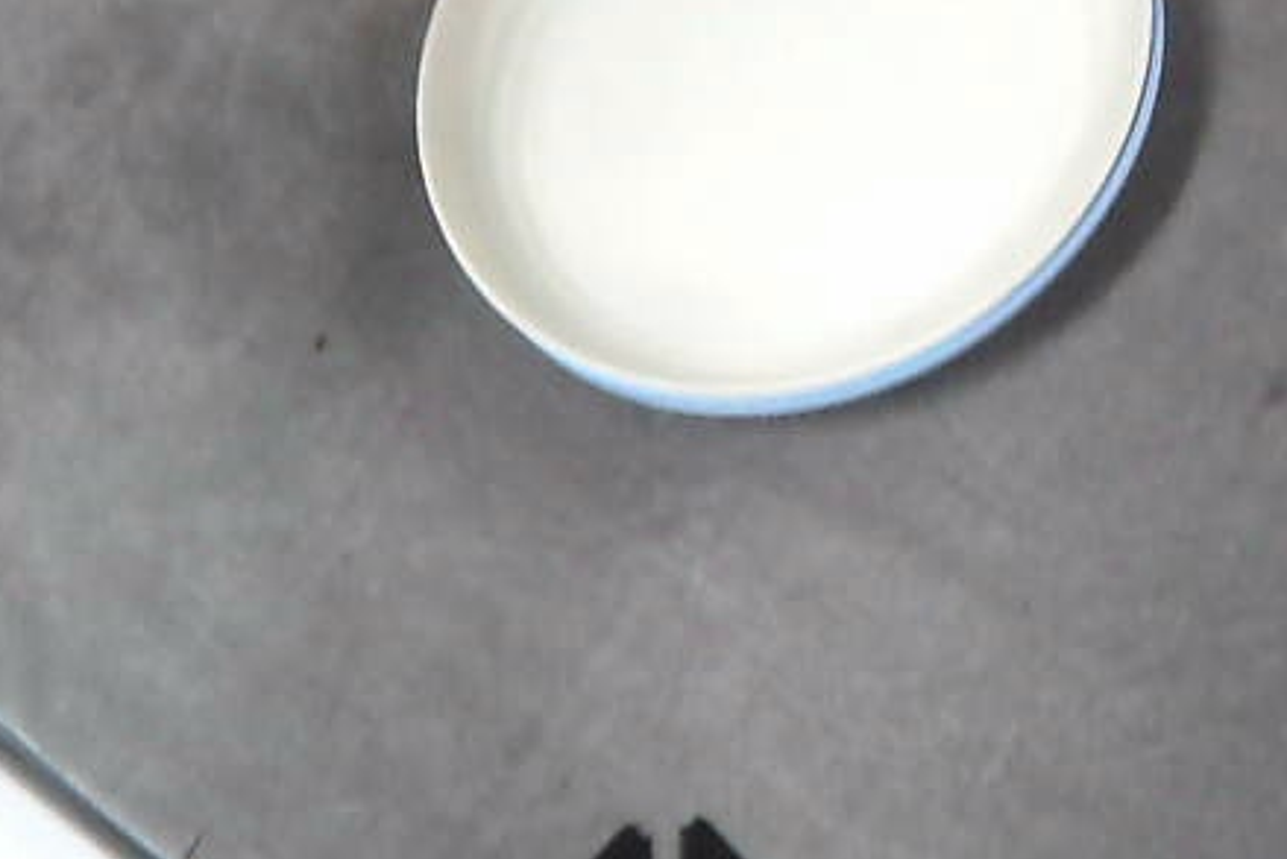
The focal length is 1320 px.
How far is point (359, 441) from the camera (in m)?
0.407
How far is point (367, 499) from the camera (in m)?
0.399
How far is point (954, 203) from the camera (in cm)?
35.8
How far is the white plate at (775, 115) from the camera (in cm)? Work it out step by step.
Physical span ≈ 20.2 cm
Edge pixels: (420, 131), (1141, 131)
Apparent span = 1141 - 420 = 721 px
Distance = focal length × physical span / apparent span = 1320 × 20.2 / 721 = 37.0 cm
